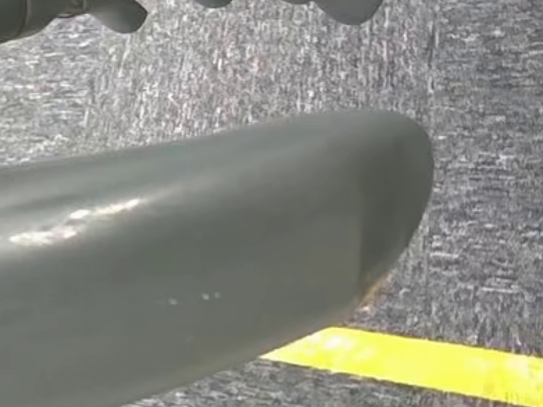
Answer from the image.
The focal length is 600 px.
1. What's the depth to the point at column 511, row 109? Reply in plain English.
Seen from the camera, the point at column 511, row 109 lies at a depth of 63.5 cm.
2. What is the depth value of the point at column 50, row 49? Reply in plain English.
The point at column 50, row 49 has a depth from the camera of 91.1 cm.
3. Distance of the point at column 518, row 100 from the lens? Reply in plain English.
The camera sees the point at column 518, row 100 at a depth of 63.4 cm.
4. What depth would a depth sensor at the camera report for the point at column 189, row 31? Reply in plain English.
The point at column 189, row 31 lies at roughly 81.2 cm from the camera.
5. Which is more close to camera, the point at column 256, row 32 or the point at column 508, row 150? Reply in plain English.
Looking at the point at column 256, row 32 and the point at column 508, row 150, the camera sits closer to the point at column 508, row 150.
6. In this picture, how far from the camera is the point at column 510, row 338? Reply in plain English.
The distance between the camera and the point at column 510, row 338 comes out to 59.3 cm.
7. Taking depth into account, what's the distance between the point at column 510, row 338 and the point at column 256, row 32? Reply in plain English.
Going straight from the point at column 510, row 338 to the point at column 256, row 32 covers 45.7 cm.
